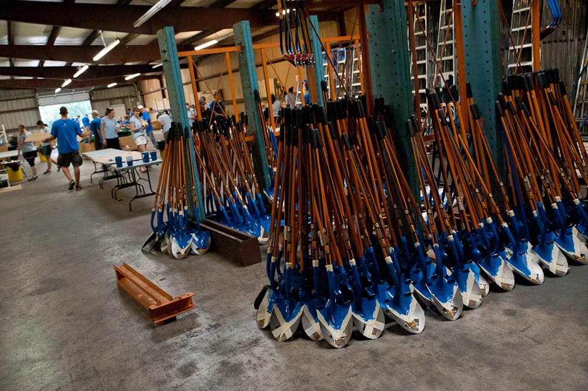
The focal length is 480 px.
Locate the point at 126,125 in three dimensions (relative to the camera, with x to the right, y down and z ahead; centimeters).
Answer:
(-531, -221, 1518)

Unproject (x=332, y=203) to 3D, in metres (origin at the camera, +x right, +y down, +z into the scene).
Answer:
(0.24, 0.05, 2.93)

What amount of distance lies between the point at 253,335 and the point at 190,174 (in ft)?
8.49

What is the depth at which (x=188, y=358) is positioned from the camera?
2.89m

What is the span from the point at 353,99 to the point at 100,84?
88.0 ft

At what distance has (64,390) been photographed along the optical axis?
8.98 feet

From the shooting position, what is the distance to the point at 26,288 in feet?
15.2

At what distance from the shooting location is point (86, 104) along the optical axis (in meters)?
31.7

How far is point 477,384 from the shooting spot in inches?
86.7

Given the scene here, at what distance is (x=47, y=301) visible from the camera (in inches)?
165

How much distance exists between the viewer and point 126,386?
2680 millimetres

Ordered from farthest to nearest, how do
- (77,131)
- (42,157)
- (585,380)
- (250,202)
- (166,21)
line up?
1. (42,157)
2. (166,21)
3. (77,131)
4. (250,202)
5. (585,380)

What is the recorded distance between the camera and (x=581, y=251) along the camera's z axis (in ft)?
11.1

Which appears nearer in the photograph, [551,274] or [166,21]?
[551,274]

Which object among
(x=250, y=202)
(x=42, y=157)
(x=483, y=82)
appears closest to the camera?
(x=483, y=82)

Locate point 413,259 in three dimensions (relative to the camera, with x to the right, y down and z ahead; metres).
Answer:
(0.79, 0.42, 3.17)

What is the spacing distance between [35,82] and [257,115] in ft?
75.1

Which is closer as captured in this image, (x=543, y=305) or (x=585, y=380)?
(x=585, y=380)

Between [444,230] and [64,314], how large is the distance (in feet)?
9.85

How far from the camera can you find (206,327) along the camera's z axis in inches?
129

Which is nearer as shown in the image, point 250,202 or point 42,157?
point 250,202

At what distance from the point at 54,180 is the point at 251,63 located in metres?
9.08

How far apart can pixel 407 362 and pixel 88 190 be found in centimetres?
930
